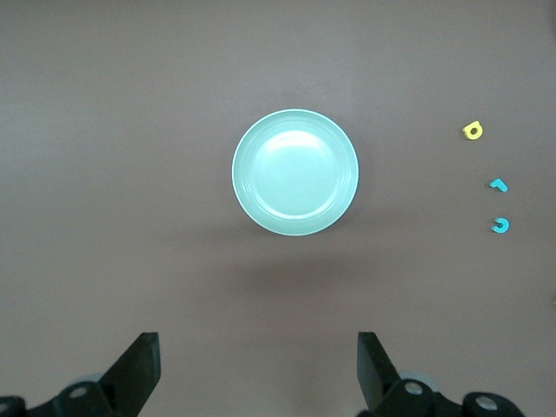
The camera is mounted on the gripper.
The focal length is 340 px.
> What does the green plate measure across?
(a) 196 mm
(b) 112 mm
a
> Camera-to-green plate range?
(a) 1588 mm
(b) 544 mm
(c) 2713 mm
(d) 930 mm
b
